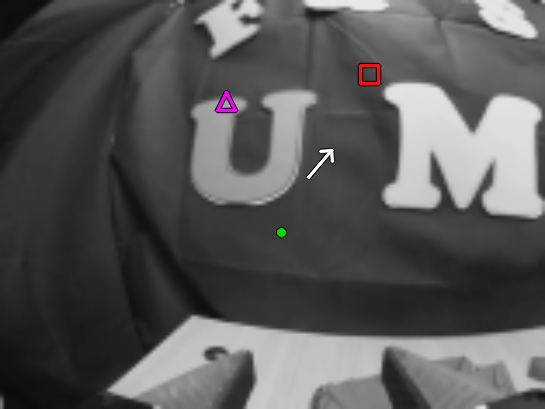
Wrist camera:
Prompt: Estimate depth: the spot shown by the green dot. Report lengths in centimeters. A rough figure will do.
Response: Approx. 46 centimeters

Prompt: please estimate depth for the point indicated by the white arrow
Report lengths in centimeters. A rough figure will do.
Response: Approx. 43 centimeters

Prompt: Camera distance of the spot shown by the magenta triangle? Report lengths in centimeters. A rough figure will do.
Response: Approx. 47 centimeters

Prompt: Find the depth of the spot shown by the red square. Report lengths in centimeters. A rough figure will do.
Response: Approx. 40 centimeters

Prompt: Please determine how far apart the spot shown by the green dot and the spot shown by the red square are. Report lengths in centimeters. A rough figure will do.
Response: Approx. 40 centimeters

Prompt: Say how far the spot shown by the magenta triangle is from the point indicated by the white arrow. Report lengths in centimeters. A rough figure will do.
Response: Approx. 24 centimeters

